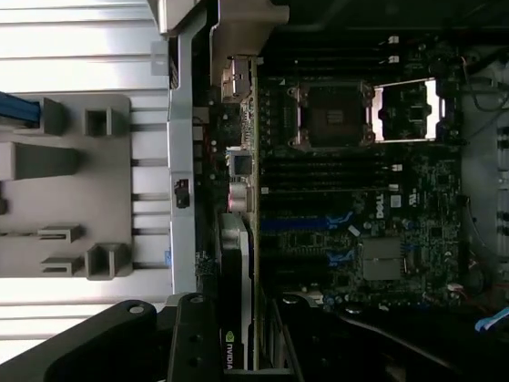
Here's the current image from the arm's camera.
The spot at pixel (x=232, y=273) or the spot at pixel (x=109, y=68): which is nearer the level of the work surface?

The spot at pixel (x=109, y=68).

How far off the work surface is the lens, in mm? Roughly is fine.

About 410 millimetres.

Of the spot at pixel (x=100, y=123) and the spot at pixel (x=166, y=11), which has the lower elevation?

The spot at pixel (x=100, y=123).

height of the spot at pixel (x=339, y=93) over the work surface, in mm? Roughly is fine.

About 16 millimetres.

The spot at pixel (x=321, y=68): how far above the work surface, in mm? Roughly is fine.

About 16 millimetres.

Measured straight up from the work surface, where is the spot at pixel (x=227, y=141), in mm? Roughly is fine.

About 20 millimetres.

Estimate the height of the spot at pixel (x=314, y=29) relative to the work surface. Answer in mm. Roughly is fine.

About 19 millimetres.

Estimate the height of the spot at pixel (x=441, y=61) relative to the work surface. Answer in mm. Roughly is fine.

About 17 millimetres.

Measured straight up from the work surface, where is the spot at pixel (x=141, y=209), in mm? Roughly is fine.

About 0 millimetres.

